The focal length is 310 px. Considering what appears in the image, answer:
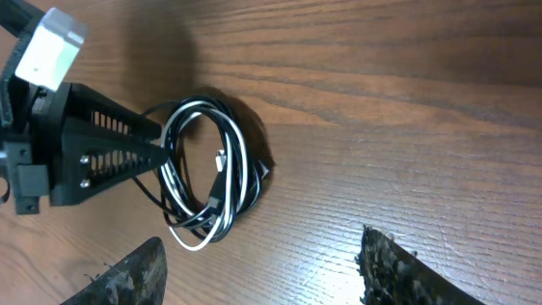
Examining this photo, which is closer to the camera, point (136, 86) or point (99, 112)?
point (99, 112)

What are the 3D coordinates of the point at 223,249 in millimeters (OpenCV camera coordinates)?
(-41, 83, 267)

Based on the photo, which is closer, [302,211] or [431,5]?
[431,5]

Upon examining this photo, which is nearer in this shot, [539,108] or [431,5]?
[539,108]

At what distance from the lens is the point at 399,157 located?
0.195 meters

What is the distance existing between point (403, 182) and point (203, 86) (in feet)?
0.603

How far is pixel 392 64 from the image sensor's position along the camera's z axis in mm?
198

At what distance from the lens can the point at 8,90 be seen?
0.185m

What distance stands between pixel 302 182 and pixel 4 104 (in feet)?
0.667

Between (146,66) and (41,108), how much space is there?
0.451 feet

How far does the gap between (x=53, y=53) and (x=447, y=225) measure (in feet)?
0.829

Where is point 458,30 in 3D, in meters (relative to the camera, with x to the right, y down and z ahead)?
(0.105, -0.069, 0.180)

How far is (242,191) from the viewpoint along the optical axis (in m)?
0.233

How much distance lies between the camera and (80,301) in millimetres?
59

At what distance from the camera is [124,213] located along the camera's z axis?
0.344 metres

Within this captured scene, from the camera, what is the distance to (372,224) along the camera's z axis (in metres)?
0.203

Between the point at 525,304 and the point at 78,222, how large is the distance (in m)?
0.450

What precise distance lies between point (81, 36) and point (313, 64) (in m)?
0.154

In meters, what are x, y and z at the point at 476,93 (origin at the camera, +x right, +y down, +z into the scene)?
(0.112, -0.032, 0.175)

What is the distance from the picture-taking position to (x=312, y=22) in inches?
8.90

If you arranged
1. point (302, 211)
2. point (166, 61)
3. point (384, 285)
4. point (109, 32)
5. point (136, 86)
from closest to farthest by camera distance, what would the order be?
point (384, 285)
point (302, 211)
point (166, 61)
point (136, 86)
point (109, 32)

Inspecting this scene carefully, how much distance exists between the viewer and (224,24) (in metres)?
0.270

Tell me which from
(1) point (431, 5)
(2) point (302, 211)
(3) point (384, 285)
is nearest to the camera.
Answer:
(3) point (384, 285)
